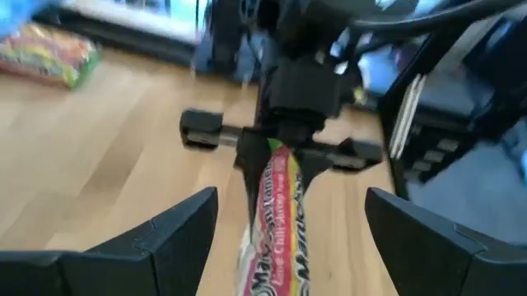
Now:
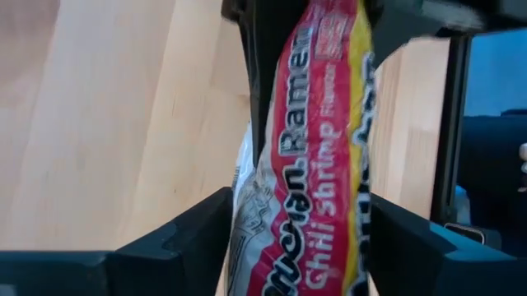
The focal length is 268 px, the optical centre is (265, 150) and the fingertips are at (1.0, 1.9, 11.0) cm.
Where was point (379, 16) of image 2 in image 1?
[302, 158]
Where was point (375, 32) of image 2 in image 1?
[302, 165]
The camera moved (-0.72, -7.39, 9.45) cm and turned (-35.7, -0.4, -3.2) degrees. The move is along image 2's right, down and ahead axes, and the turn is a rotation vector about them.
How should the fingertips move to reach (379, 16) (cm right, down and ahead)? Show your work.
Match in image 1: (302, 158)
Lens distortion: small
Without the rotation = (302, 158) rotated by (35.7, 0.4, 3.2) degrees = (317, -28)
Shift in x = 317 - 379 = -62 px
Pixels from centre = 317 - 265 = 52 px
Depth = (focal length × move right - pixels from centre × move ahead) / shift = (268 × (-0.72) - 52 × 9.45) / (-62) = (-192.96 - 491.4) / (-62) = -684.36 / (-62) = 11.0 cm
Right of the camera = (x - centre x) × depth / focal length = (379 - 265) × 11.0 / 268 = 4.7 cm
Down from the camera = (y - centre y) × depth / focal length = (16 - 150) × 11.0 / 268 = -5.5 cm
From the fingertips = (right, down, depth) - fingertips = (4.7, -5.5, 11.0) - (1.0, 1.9, 11.0) = (3.7, -7.4, 0.0) cm
Would closing now pinch that exact spot? no
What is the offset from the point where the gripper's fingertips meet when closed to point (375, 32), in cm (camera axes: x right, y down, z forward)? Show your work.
Match in image 1: (302, 165)
Lens distortion: small
Without the rotation = (302, 165) rotated by (35.7, 0.4, 3.2) degrees = (315, -18)
Shift in x = 315 - 375 = -60 px
Pixels from centre = 315 - 265 = 50 px
Depth = (focal length × move right - pixels from centre × move ahead) / shift = (268 × (-0.72) - 50 × 9.45) / (-60) = (-192.96 - 472.5) / (-60) = -665.46 / (-60) = 11.1 cm
Right of the camera = (x - centre x) × depth / focal length = (375 - 265) × 11.1 / 268 = 4.6 cm
Down from the camera = (y - centre y) × depth / focal length = (32 - 150) × 11.1 / 268 = -4.9 cm
From the fingertips = (right, down, depth) - fingertips = (4.6, -4.9, 11.1) - (1.0, 1.9, 11.0) = (3.6, -6.8, 0.1) cm
Would closing now pinch that exact spot? no
